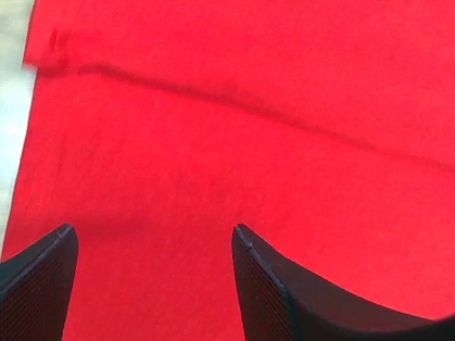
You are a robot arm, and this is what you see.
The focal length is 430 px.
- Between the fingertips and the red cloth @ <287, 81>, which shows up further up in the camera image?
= the red cloth @ <287, 81>
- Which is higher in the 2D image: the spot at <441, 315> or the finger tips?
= the finger tips
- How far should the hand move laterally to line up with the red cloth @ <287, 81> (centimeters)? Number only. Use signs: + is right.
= 7.1
